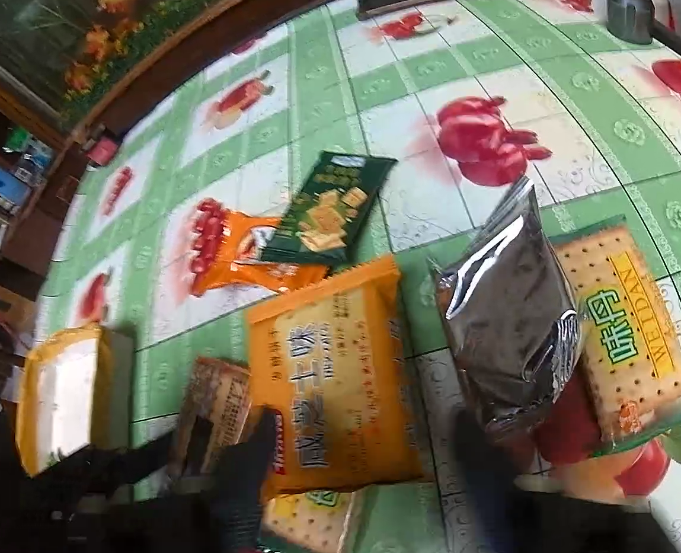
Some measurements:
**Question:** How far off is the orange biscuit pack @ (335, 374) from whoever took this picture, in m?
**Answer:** 0.140 meters, roughly.

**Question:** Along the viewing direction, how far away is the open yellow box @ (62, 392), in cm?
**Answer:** About 29.8 centimeters from the camera.

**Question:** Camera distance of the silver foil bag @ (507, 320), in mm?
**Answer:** 124 millimeters or so.

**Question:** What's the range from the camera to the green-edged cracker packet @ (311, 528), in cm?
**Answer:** It's 13.3 centimeters away.

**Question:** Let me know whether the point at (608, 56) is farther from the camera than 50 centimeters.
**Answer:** No

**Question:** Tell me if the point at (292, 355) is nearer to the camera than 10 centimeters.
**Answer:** No

